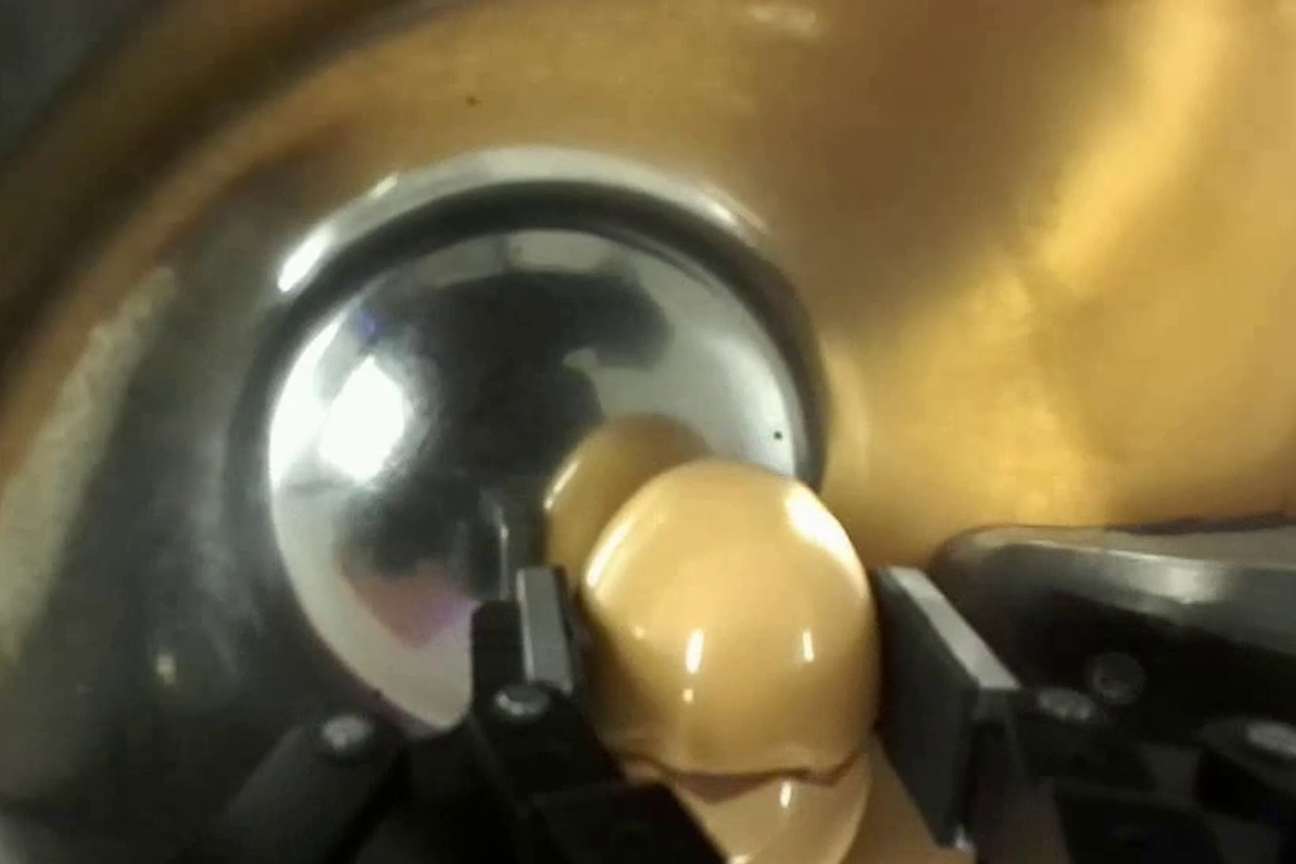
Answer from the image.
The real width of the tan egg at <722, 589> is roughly 3.9cm.
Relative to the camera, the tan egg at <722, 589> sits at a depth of 15.1cm.
